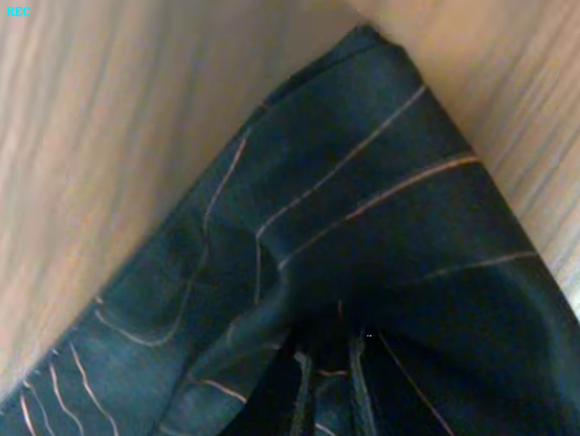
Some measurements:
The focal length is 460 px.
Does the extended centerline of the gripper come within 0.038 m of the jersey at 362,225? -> yes
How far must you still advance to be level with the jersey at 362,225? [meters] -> 0.010
